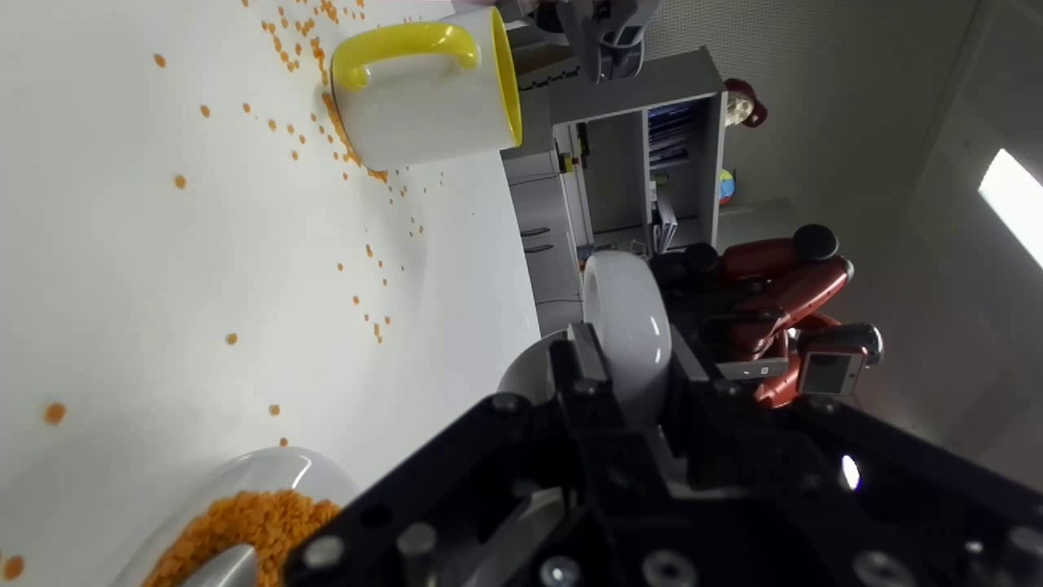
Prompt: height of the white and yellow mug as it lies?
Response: 0.09 m

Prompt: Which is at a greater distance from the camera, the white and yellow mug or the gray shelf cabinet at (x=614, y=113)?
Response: the gray shelf cabinet

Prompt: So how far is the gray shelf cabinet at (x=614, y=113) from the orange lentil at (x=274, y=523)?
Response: 2.35 m

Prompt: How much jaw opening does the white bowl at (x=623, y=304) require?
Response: 0.02 m

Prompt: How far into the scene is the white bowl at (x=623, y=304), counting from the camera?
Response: 0.15 m

